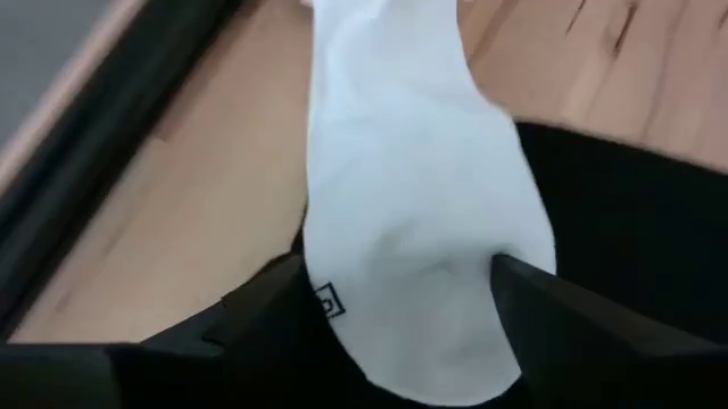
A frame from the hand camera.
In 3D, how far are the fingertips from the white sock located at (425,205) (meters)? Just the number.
0.021
